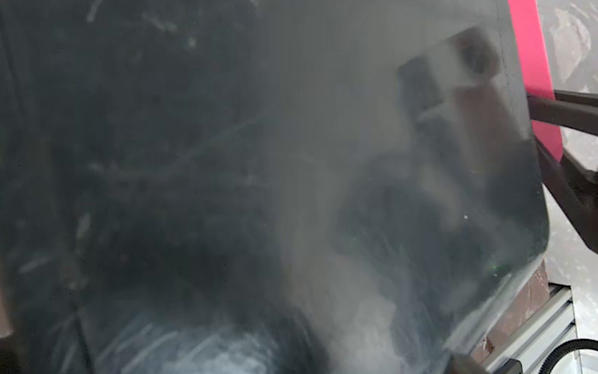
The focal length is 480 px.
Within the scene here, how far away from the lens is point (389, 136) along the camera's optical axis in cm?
13.7

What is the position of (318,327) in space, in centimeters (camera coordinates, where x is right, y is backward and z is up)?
(0.3, -10.9, -2.7)

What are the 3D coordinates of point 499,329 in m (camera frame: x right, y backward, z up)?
(0.220, -0.635, -0.146)

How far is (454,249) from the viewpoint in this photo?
0.518 feet

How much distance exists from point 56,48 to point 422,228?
110mm

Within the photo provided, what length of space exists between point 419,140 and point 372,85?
0.03m

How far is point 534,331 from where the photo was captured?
2.336 feet

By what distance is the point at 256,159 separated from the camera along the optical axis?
100 mm

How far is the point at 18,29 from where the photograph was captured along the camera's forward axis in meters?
0.06

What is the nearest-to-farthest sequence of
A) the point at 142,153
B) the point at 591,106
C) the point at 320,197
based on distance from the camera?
1. the point at 142,153
2. the point at 320,197
3. the point at 591,106

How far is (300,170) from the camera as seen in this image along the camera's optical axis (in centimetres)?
11.0

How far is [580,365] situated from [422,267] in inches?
31.15

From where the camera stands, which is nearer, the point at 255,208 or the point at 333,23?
the point at 255,208

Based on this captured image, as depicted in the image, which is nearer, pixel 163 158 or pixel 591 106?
pixel 163 158

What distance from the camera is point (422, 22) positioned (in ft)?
0.51

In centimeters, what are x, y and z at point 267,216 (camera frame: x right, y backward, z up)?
(-0.7, -10.1, -0.5)

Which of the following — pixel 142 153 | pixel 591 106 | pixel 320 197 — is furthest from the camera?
pixel 591 106

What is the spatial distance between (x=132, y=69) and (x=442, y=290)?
0.11m

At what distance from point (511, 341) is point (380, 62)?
0.60 m

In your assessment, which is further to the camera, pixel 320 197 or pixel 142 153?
pixel 320 197

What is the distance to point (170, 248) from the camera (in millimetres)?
81

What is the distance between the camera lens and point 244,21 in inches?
3.90

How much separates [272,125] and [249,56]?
0.01m
